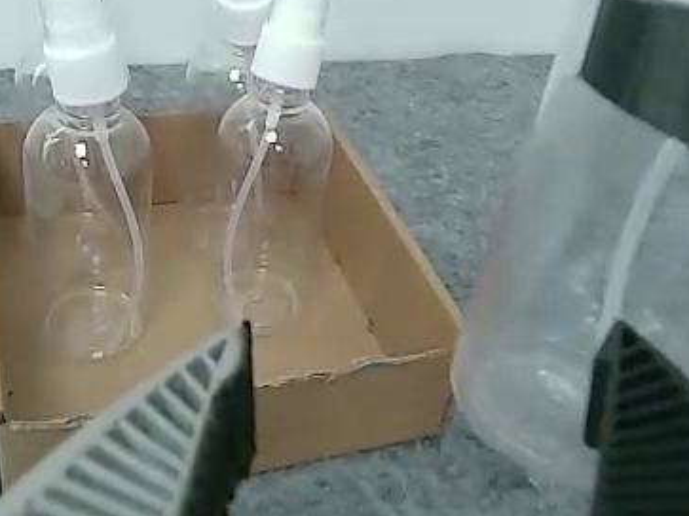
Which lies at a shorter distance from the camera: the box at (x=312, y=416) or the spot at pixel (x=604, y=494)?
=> the spot at pixel (x=604, y=494)
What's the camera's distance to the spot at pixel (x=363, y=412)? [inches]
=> 12.3 in
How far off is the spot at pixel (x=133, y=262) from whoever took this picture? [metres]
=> 0.360 m
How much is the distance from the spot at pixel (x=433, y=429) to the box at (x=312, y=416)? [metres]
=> 0.063 m
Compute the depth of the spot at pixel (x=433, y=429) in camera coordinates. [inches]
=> 13.6 in
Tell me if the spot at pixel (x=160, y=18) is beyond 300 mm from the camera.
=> yep
